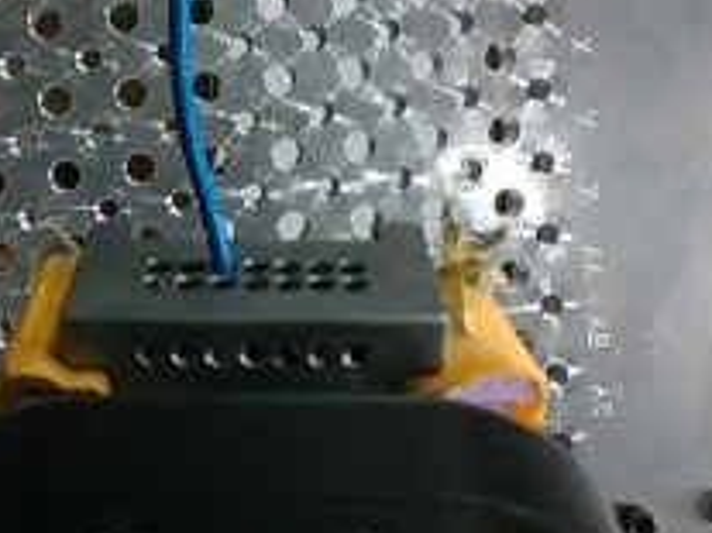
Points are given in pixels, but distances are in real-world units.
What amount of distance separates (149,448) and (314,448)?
13mm

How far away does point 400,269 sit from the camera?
12.4 cm

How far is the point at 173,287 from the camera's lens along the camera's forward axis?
119 millimetres

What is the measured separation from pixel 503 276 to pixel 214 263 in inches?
7.10

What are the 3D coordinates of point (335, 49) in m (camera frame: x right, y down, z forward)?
(-0.005, -0.058, 0.275)

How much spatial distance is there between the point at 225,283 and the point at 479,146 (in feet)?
0.578

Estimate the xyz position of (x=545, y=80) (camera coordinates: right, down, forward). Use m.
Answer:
(0.051, -0.051, 0.287)

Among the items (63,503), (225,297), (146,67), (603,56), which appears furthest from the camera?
(603,56)

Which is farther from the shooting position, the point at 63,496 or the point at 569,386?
the point at 569,386

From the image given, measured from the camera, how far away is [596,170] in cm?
29.4

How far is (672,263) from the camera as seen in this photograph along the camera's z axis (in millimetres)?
302

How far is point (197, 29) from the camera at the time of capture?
268 mm

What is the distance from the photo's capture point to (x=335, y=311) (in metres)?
0.116

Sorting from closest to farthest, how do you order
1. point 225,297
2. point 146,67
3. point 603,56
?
point 225,297 → point 146,67 → point 603,56

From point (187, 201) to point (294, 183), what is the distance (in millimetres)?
30

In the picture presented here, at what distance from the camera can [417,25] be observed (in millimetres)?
278

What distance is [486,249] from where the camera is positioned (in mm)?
289

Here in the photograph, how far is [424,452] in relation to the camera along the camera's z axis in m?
0.084

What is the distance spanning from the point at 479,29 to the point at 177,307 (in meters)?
0.188

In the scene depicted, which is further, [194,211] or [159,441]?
[194,211]

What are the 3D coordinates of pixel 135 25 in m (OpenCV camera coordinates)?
(-0.058, -0.064, 0.266)

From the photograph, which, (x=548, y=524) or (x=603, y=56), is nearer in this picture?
(x=548, y=524)

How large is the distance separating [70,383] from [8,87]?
170 millimetres
